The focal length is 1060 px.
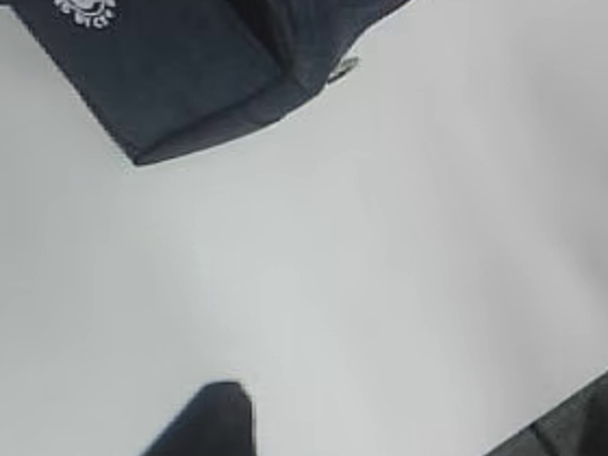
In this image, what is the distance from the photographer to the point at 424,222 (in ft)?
1.644

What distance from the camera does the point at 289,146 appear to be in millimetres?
476

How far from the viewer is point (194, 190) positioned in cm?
45.7

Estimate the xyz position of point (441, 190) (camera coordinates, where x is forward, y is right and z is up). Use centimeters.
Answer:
(50.7, 6.6, 1.8)

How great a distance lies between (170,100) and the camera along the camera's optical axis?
0.391 meters

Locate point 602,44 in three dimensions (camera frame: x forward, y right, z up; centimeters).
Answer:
(55.5, 15.9, 9.8)

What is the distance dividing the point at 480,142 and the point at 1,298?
233 mm

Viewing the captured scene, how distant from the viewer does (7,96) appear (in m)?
0.429

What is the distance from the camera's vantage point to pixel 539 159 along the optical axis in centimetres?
53.1

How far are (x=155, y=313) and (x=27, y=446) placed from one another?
0.225 feet

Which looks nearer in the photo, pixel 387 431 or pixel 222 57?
pixel 222 57

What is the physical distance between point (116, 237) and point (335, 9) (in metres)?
0.170

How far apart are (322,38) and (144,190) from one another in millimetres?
156

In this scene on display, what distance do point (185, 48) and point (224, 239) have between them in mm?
124

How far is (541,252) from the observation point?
0.528 meters

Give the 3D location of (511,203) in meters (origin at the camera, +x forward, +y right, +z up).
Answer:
(0.523, 0.103, 0.012)

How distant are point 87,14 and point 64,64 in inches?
1.91

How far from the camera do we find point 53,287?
0.431 metres

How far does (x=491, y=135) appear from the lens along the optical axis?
0.521 m

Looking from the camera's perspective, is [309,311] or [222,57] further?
[309,311]

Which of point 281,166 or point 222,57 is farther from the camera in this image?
point 281,166
